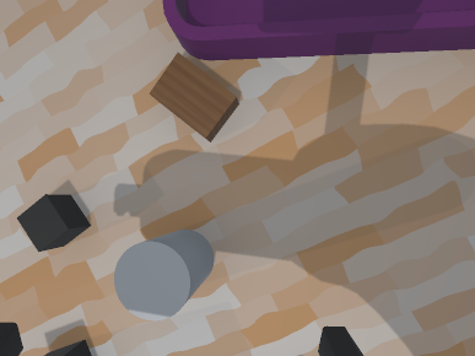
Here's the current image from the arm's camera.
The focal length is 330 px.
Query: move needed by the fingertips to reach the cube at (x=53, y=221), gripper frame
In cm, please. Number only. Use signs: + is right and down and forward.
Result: [-8.5, -0.3, 10.0]
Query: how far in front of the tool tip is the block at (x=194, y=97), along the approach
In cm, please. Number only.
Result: 11.8
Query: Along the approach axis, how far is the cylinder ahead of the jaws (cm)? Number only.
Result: 4.2
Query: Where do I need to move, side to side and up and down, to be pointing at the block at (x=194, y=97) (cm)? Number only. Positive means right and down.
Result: [0.6, -7.7]
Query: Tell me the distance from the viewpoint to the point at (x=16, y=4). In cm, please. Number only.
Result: 23.5
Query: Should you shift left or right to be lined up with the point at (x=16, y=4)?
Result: left
